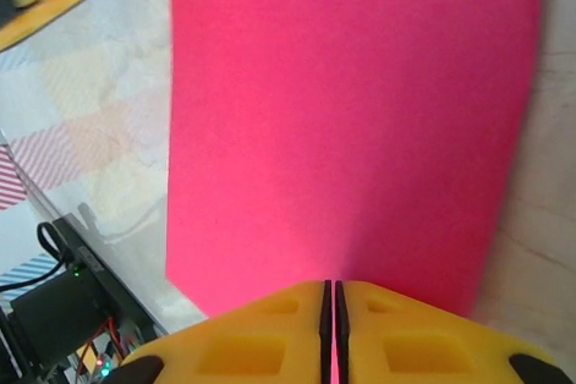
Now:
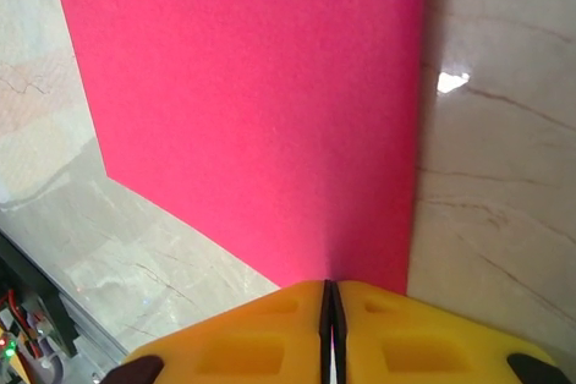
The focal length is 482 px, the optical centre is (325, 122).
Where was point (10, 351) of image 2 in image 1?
[105, 371]
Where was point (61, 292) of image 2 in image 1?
[155, 324]
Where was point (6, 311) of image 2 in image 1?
[105, 335]
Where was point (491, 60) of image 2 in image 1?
[543, 234]
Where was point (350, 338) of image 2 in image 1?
on the gripper
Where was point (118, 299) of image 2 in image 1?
hidden
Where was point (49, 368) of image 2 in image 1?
hidden
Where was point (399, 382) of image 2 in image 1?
on the gripper
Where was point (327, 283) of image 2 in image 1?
on the gripper
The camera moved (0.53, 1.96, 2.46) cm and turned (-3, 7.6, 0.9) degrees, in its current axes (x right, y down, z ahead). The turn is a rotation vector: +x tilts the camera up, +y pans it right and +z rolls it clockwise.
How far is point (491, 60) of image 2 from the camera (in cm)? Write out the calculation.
In image 1: (543, 234)
Lens distortion: small
Corrected for the turn = (543, 234) rotated by (3, -7.6, -0.9) degrees = (470, 200)
Shift in y = 200 - 60 = 140 px
Pixels from centre = 200 - 122 = 78 px
Depth = (focal length · move down - pixels from centre · move ahead) / shift = (482 · 1.96 - 78 · 2.46) / 140 = (944.72 - 191.88) / 140 = 752.84 / 140 = 5.4 cm
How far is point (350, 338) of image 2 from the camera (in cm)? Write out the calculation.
In image 1: it moves with the camera, so can't triangulate
Depth ≈ 6.7 cm
